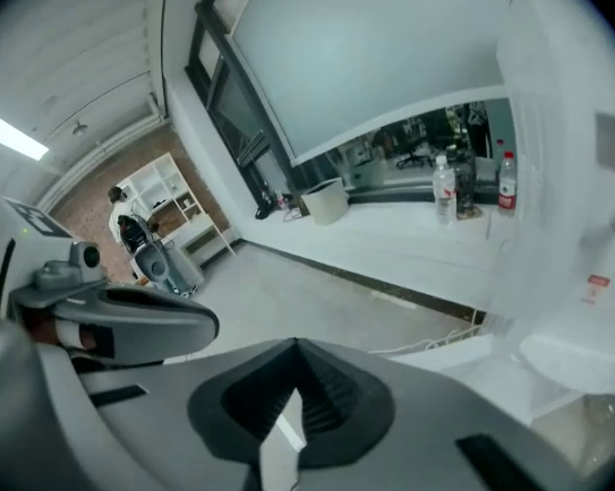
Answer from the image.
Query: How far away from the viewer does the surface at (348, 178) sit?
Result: 44.4 inches
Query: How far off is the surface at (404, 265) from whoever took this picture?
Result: 25.9 inches
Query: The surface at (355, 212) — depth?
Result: 37.1 inches
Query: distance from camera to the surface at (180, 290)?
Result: 71.2 inches
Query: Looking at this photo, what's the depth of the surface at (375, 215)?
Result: 31.8 inches
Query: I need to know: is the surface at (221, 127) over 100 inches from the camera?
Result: No
